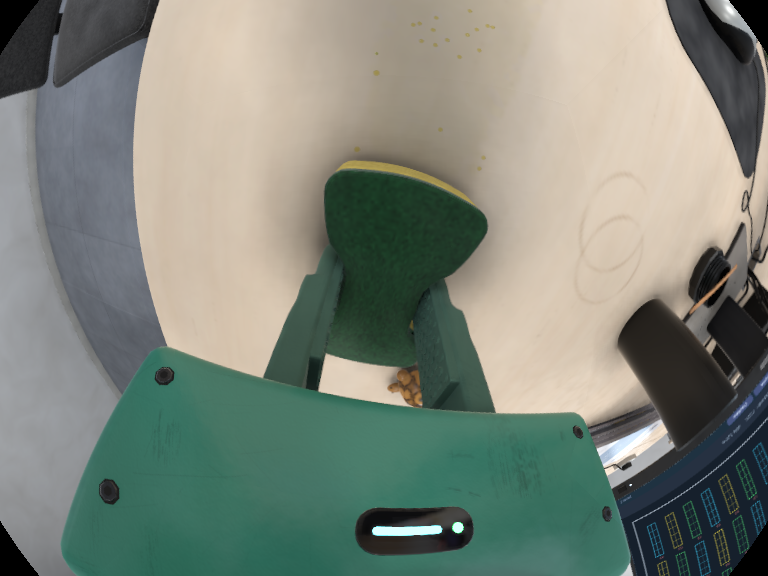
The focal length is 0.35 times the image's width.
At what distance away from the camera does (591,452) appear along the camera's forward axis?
4.5 cm

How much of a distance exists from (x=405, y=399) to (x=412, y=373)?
0.020 metres

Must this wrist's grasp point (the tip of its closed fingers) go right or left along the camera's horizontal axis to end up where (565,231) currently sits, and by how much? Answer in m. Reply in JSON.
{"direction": "right", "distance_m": 0.109}

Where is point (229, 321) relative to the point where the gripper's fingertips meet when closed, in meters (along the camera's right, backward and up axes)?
(-0.108, -0.024, -0.037)

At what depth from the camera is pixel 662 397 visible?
0.390 ft

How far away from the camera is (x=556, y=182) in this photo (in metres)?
0.117

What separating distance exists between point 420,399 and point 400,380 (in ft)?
0.071

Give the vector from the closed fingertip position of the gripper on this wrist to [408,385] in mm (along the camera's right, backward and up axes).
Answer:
(19, -37, -83)

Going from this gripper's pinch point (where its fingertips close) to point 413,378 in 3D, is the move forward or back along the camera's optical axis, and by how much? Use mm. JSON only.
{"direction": "forward", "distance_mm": 38}

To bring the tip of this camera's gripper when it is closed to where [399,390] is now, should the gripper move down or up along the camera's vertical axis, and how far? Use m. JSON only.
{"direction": "down", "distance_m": 0.090}

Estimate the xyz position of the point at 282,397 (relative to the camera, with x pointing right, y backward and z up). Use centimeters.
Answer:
(-1.8, -4.3, -1.9)

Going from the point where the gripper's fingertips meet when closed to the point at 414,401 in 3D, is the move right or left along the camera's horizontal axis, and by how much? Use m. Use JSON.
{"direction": "right", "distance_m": 0.023}

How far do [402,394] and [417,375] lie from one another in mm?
19

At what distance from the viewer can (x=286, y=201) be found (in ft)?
0.410

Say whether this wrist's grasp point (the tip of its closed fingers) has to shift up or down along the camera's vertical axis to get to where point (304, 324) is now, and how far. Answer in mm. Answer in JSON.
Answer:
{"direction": "down", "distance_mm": 24}

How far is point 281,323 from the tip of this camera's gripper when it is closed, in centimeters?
8.0

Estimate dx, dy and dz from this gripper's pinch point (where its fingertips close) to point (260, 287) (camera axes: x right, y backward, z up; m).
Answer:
(-0.074, -0.008, -0.013)

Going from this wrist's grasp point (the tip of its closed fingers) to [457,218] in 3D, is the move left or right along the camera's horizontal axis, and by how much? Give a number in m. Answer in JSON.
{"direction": "right", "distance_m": 0.029}

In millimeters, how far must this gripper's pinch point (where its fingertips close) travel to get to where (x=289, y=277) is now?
54

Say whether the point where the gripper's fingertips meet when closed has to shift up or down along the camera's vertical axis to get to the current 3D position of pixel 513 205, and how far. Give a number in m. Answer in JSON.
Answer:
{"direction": "up", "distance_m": 0.029}
